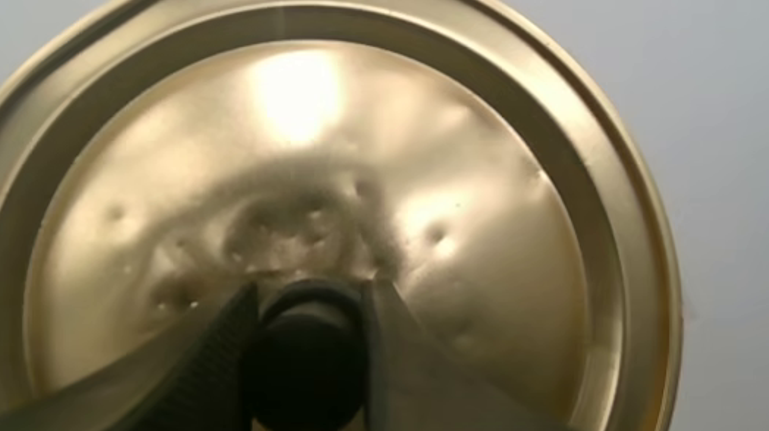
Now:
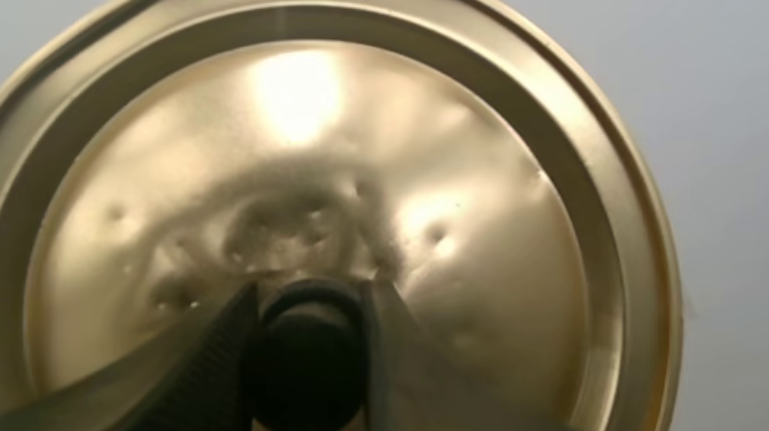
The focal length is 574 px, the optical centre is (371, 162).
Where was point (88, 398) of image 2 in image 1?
on the gripper
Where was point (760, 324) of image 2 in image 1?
[762, 326]
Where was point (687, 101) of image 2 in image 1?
[689, 102]
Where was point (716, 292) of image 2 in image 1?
[718, 294]
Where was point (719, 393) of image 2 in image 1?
[721, 396]
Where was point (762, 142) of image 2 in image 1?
[764, 143]
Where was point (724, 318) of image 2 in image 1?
[725, 320]
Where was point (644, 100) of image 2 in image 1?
[646, 101]
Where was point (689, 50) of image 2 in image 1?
[690, 50]
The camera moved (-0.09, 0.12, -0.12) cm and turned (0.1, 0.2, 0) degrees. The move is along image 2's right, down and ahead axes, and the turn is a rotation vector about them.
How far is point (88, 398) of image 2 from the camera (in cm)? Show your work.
Same point in image 1: it moves with the camera, so can't triangulate
Estimated depth ≈ 7.3 cm
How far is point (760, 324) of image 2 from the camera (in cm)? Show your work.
Same point in image 1: (762, 326)
Lens distortion: small
With the camera's turn undone = (762, 326) rotated by (-0.1, -0.2, 0) degrees = (759, 327)
Disparity in y = 327 - 324 = 3 px, too small to triangulate
Estimated depth ≈ 26.7 cm
